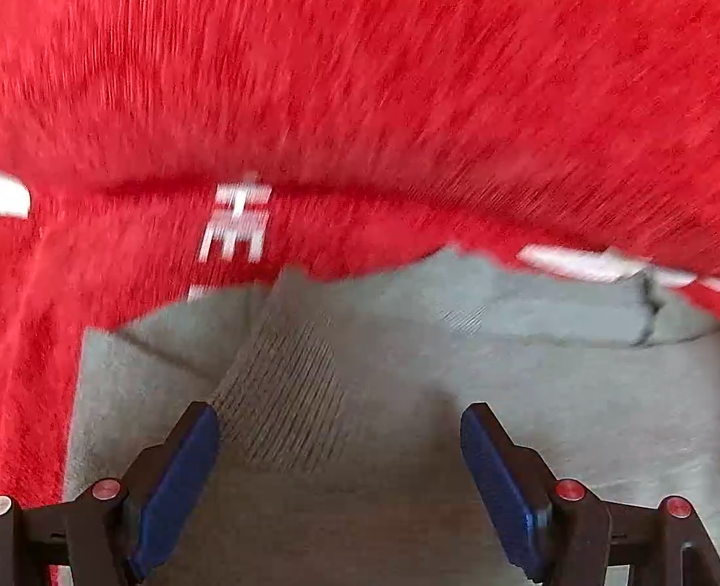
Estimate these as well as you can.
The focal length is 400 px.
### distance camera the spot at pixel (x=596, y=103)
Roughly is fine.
5 inches

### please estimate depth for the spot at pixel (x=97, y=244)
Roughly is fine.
8 inches

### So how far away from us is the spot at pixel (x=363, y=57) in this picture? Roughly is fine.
5 inches

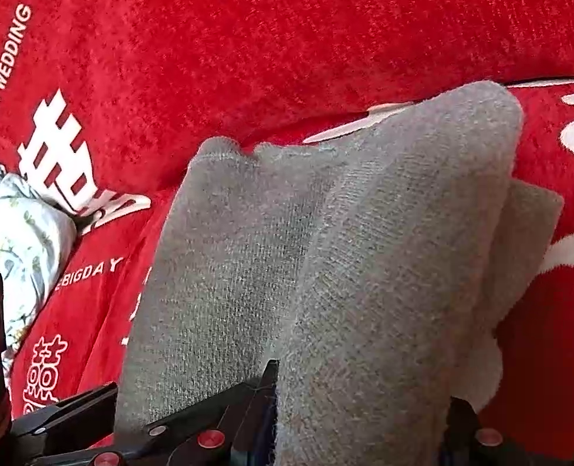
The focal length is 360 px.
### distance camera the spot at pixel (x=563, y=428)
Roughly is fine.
4 inches

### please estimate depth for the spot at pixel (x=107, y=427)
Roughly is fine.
6 inches

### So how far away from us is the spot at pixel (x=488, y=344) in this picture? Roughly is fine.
5 inches

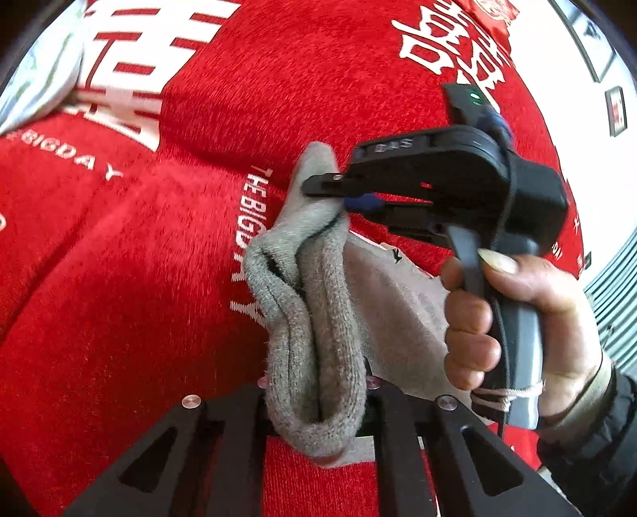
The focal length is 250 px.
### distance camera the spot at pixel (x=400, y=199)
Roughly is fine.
13 inches

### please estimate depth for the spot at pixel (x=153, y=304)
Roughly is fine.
5 inches

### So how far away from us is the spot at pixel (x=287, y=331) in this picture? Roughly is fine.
4 inches

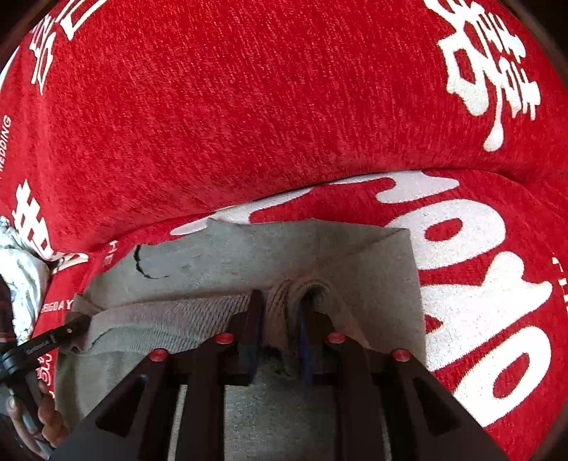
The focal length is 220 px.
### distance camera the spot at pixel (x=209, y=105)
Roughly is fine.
5 inches

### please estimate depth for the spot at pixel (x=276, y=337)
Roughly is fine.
4 inches

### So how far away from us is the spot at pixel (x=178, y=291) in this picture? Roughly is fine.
7 inches

